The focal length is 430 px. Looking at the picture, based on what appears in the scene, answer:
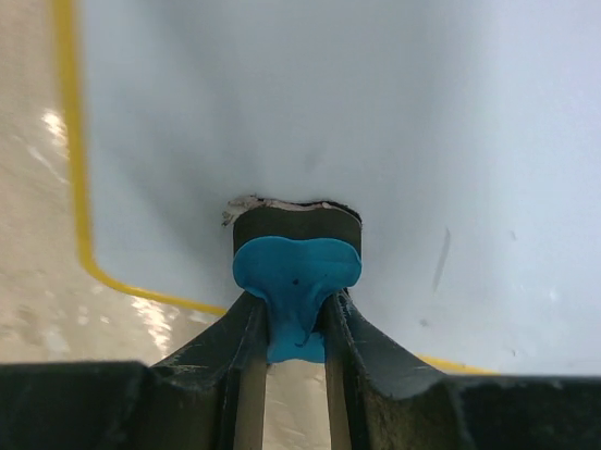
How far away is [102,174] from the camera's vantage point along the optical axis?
190 millimetres

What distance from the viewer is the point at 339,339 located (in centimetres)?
10.7

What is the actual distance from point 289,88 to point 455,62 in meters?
0.087

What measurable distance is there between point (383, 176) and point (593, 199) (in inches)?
4.95

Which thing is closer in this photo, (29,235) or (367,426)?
(367,426)

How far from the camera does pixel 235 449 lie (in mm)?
59

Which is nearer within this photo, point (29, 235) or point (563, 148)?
point (29, 235)

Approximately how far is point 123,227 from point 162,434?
0.562ft

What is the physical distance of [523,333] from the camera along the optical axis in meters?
0.236

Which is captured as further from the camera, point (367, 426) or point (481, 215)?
point (481, 215)

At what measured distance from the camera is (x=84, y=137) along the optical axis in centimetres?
18.8

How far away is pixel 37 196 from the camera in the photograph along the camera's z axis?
186 mm

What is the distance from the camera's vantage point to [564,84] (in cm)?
23.0

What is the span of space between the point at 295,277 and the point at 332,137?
0.104m

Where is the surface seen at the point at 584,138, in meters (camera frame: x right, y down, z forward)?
(0.156, -0.048, 0.235)

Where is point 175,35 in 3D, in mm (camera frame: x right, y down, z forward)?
(-55, -84, 192)

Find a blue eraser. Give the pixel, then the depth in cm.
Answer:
(297, 279), 12.3 cm

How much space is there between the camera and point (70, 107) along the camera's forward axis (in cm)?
18.6
